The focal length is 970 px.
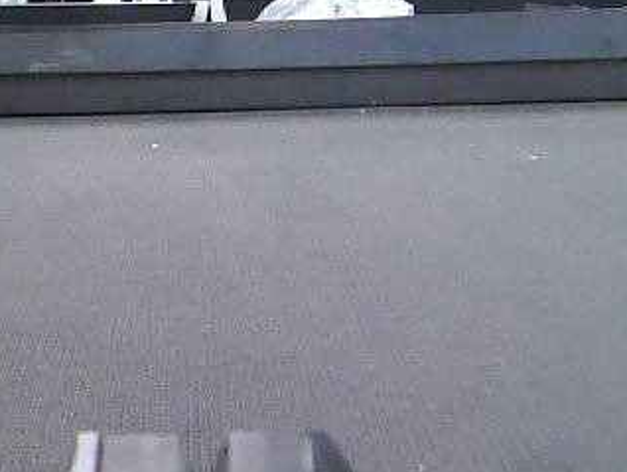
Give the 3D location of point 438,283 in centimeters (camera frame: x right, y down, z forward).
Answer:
(7.0, 2.7, 56.3)

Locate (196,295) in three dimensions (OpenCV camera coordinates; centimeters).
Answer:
(-6.6, 3.3, 54.3)

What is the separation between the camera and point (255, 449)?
0.10m

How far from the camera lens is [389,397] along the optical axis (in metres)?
0.45

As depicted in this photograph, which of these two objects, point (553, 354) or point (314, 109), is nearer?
point (553, 354)

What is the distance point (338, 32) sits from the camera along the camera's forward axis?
0.91 metres

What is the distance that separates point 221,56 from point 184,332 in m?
0.47

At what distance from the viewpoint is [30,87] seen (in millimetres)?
902

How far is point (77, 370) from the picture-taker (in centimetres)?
46.0

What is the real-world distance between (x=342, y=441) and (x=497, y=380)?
0.09m

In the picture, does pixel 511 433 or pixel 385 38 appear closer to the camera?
pixel 511 433

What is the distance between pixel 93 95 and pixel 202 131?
0.420 feet

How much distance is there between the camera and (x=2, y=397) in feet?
1.43

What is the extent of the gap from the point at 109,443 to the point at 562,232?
0.56 metres

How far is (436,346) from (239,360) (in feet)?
0.32

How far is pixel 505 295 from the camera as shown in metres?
0.55

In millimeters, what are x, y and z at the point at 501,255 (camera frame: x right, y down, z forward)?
(112, 12, 601)

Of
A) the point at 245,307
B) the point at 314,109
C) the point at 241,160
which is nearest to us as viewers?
the point at 245,307

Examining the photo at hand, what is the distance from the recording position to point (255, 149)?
0.81 m

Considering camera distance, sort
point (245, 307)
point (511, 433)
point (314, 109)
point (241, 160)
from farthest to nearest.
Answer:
point (314, 109)
point (241, 160)
point (245, 307)
point (511, 433)

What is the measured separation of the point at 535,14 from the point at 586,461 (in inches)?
24.30

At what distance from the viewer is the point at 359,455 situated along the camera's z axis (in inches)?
15.83

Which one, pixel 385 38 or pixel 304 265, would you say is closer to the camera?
pixel 304 265
